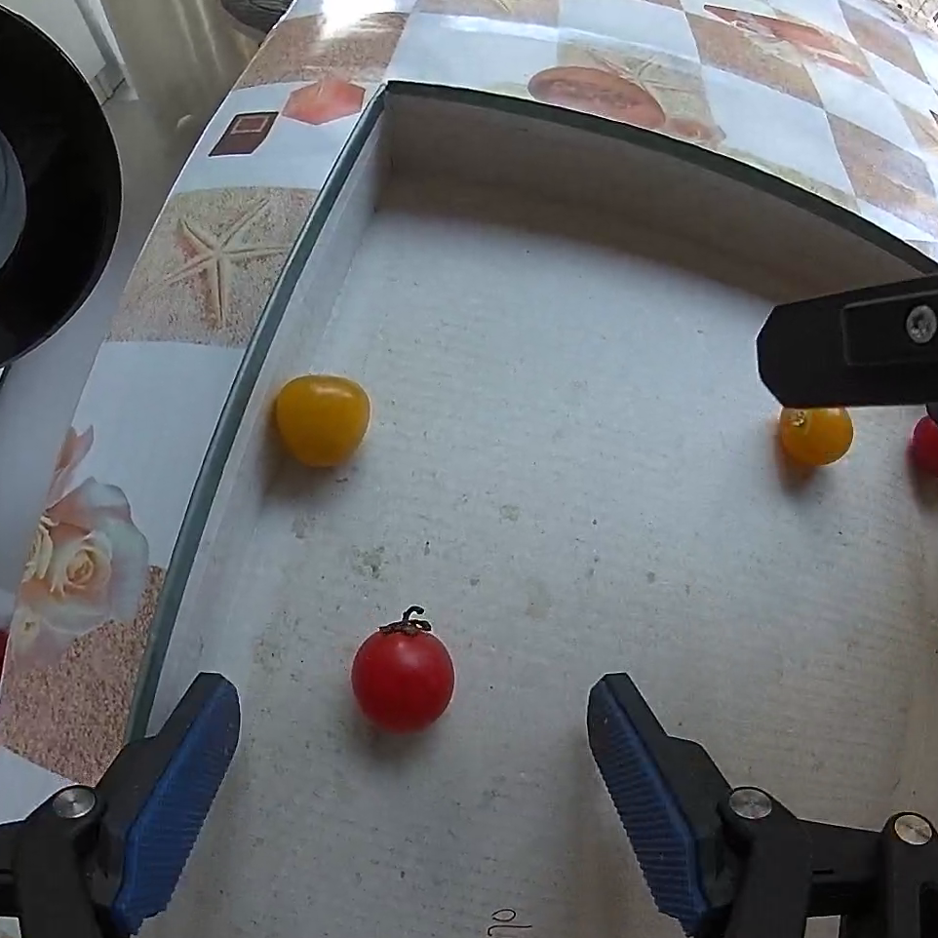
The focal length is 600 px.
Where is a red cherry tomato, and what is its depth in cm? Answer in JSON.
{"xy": [404, 674], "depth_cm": 11.4}
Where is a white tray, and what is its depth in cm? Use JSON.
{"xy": [544, 295], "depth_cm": 15.4}
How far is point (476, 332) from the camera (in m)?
0.152
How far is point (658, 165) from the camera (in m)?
0.139
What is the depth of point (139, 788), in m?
0.074
